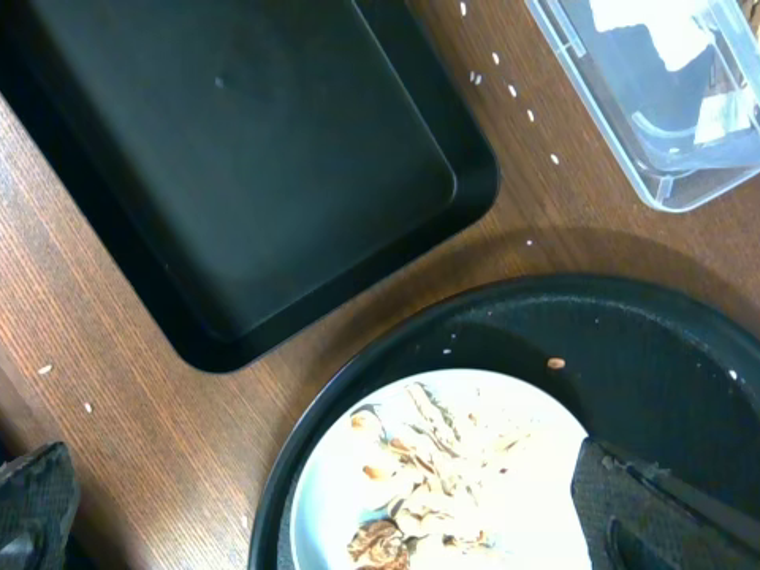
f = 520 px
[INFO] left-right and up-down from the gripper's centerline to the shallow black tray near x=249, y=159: 4 cm left and 1 cm up.
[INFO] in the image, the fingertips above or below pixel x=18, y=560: Above.
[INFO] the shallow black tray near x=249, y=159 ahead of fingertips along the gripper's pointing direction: 22 cm.
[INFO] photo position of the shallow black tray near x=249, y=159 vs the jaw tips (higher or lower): Higher.
